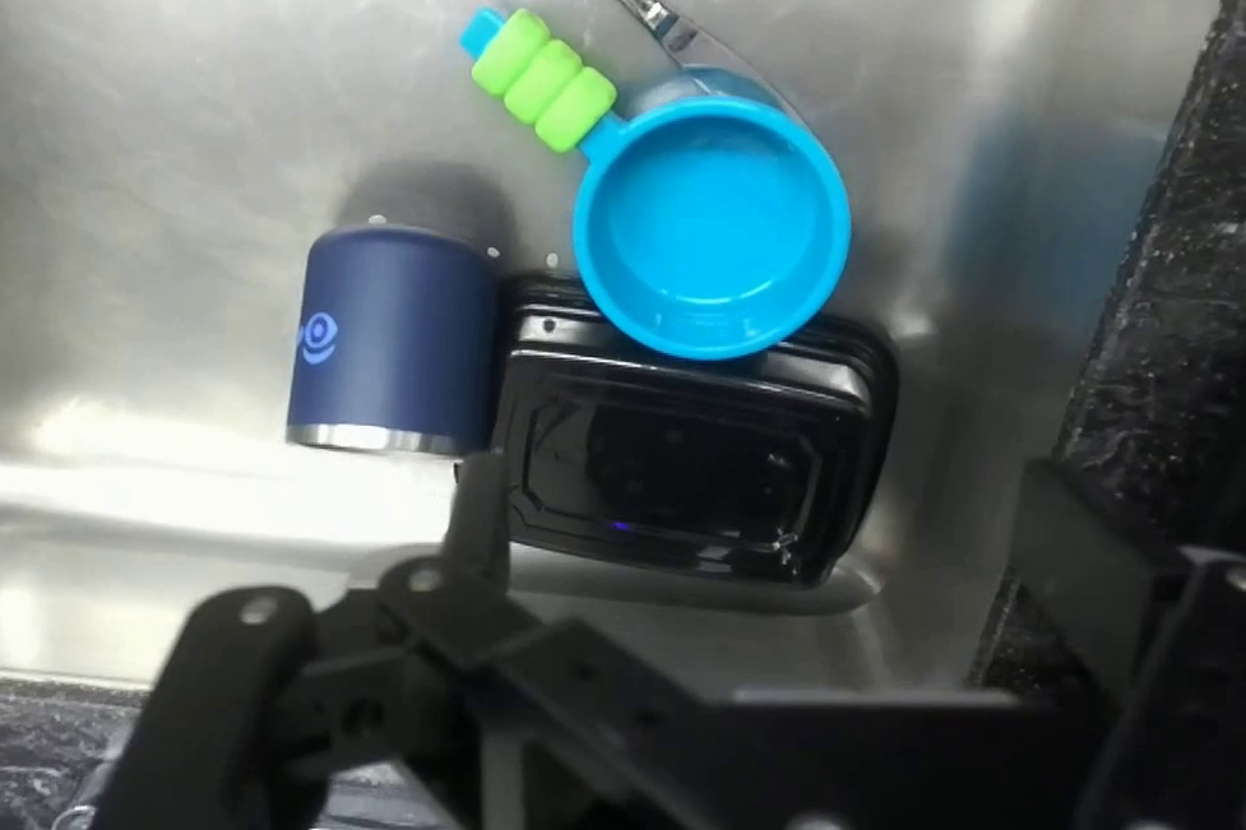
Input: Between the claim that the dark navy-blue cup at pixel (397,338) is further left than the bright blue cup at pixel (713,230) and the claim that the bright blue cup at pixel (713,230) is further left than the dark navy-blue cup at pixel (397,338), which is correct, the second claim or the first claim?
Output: the first claim
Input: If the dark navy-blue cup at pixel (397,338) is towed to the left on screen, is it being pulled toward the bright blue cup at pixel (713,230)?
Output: no
